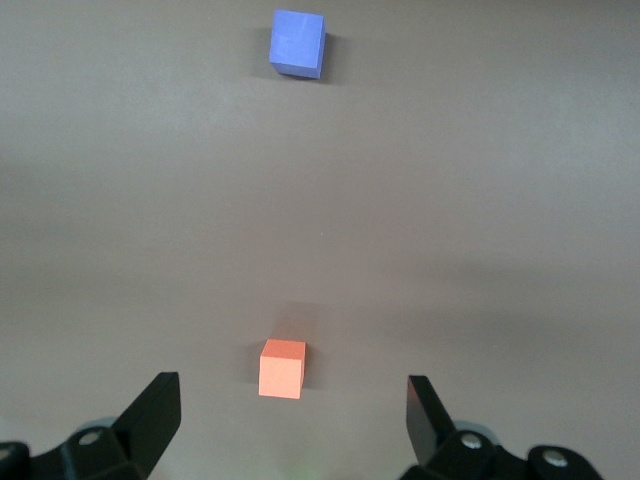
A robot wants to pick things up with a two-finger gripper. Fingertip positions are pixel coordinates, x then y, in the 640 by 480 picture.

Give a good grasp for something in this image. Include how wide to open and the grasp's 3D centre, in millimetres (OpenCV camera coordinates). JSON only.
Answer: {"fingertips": [[256, 364], [310, 369]], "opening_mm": 82, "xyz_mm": [-60, 192, 592]}

